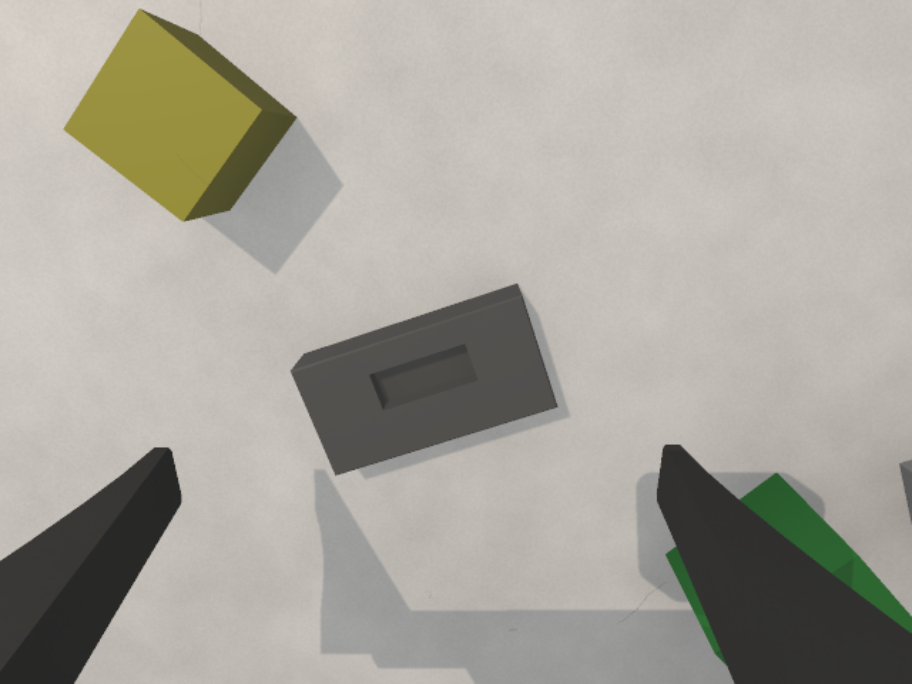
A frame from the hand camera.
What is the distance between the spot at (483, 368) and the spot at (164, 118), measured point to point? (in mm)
98

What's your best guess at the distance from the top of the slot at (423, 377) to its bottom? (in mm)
6

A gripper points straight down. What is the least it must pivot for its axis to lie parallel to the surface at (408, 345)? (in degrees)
90

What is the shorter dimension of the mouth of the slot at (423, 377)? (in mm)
11

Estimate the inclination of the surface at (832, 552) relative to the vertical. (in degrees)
0

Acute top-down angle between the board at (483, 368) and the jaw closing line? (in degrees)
18

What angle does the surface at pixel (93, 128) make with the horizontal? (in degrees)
0

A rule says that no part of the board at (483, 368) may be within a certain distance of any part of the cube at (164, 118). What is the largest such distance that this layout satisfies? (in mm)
46

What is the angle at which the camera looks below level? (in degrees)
74

